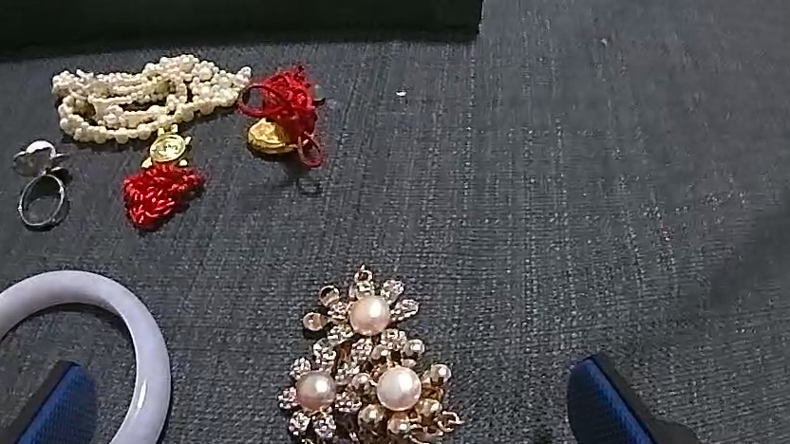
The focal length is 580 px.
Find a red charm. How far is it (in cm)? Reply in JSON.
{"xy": [153, 192], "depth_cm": 16.8}
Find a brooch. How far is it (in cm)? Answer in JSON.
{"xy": [364, 384], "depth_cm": 12.1}
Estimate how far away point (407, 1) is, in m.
0.212
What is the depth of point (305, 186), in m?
0.176
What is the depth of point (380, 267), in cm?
15.6
